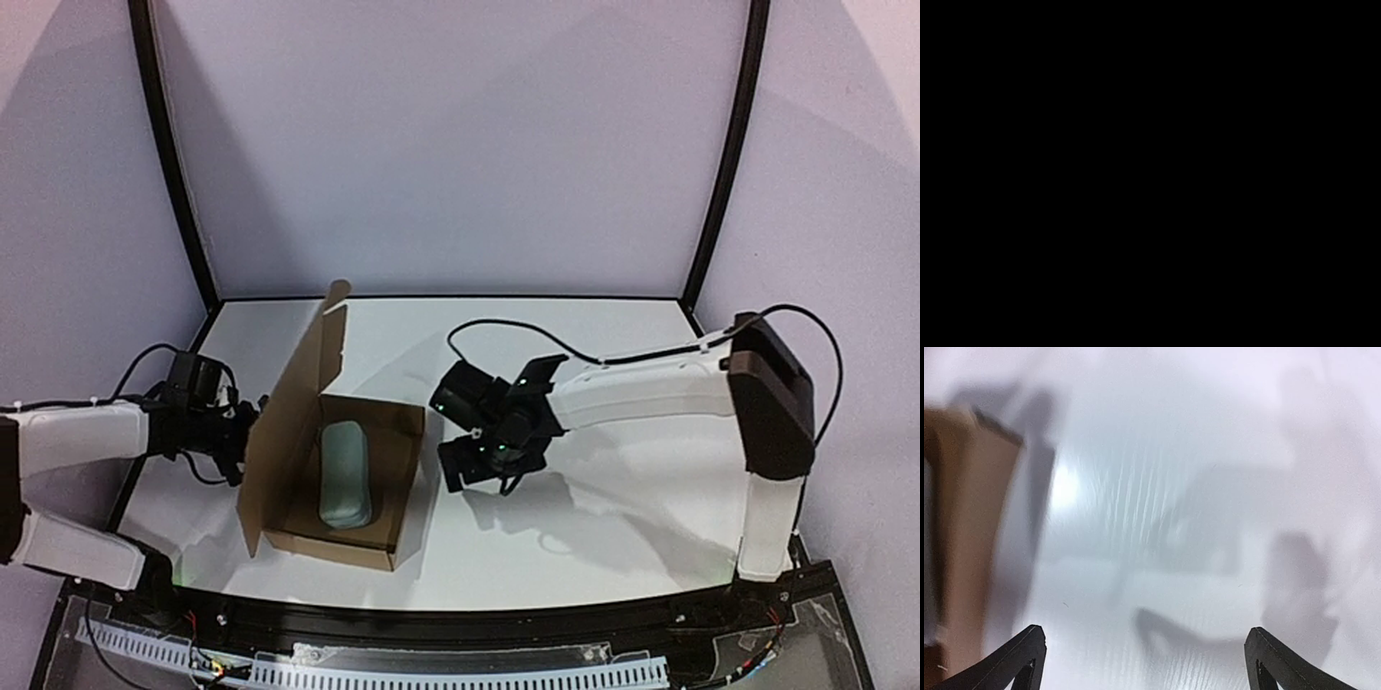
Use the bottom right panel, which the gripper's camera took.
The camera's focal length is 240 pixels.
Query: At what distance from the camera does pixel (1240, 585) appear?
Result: Roughly 15.5 centimeters
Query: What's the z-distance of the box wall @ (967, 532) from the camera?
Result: Roughly 12.9 centimeters
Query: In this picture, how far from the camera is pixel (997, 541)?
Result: Roughly 16.9 centimeters
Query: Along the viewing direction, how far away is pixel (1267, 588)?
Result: Roughly 15.3 centimeters
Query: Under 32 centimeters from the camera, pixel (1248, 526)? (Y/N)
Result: Y
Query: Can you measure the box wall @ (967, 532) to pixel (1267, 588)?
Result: Roughly 20.7 centimeters
